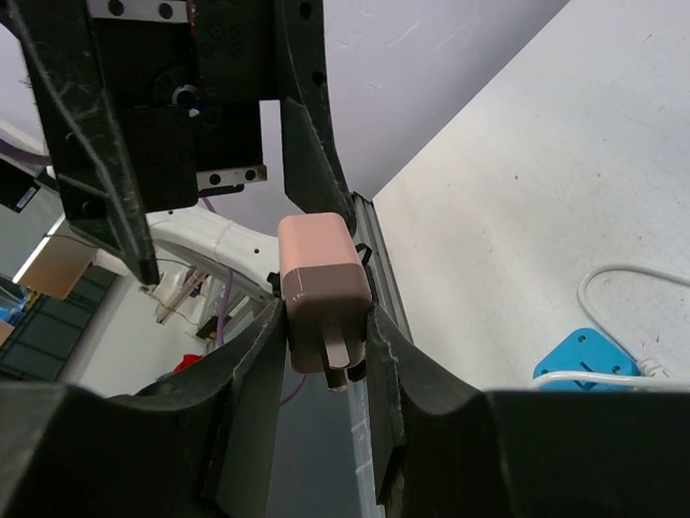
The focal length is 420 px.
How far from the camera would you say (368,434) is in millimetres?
481

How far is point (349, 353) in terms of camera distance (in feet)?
0.47

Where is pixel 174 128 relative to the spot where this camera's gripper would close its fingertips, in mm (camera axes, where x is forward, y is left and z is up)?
(49, 75, 81)

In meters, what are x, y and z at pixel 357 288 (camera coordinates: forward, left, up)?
(0.129, -0.004, -0.007)

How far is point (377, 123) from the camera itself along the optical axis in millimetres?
785

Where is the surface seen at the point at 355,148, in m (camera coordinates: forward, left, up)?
(0.810, -0.019, 0.224)

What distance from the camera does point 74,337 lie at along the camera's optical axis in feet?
8.09

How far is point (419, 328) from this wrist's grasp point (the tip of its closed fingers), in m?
0.38

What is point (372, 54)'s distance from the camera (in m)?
0.71

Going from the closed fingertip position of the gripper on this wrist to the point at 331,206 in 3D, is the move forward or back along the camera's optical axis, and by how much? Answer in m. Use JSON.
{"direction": "forward", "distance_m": 0.038}

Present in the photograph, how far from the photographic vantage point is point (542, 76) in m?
0.59

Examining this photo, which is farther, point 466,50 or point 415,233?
point 466,50

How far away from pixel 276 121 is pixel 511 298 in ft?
1.75

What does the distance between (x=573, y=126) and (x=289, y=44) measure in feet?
1.38

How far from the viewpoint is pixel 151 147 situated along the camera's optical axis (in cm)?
19.7

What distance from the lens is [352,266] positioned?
0.14 meters

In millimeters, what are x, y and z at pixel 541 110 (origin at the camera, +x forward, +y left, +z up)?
(548, -257, 202)

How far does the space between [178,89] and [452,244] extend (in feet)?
1.36

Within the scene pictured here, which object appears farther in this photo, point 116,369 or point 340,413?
point 116,369

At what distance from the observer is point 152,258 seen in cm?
14.3

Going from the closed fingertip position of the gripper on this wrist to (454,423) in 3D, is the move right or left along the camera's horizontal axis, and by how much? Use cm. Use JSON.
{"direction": "right", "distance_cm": 1.8}

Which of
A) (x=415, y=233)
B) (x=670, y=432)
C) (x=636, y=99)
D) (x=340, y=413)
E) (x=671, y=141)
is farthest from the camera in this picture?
(x=415, y=233)

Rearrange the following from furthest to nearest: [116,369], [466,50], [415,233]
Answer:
[116,369] > [466,50] > [415,233]

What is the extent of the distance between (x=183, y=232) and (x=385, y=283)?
278 millimetres

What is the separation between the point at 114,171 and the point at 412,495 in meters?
0.14

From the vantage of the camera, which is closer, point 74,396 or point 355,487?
point 74,396

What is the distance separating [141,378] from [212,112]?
2.65 m
